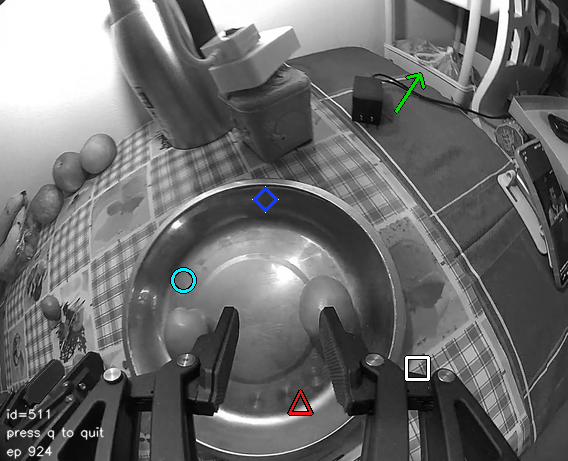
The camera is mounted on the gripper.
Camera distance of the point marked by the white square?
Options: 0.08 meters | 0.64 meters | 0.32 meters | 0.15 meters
0.15 meters
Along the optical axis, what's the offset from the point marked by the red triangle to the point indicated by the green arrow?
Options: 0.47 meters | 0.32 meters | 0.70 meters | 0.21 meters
0.21 meters
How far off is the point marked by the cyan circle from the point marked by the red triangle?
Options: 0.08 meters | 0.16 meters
0.16 meters
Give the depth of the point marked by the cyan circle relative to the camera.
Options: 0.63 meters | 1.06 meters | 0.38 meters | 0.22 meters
0.22 meters
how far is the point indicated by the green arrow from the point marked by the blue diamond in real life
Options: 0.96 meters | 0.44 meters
0.44 meters
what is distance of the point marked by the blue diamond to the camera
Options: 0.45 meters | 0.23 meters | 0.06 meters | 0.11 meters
0.23 meters
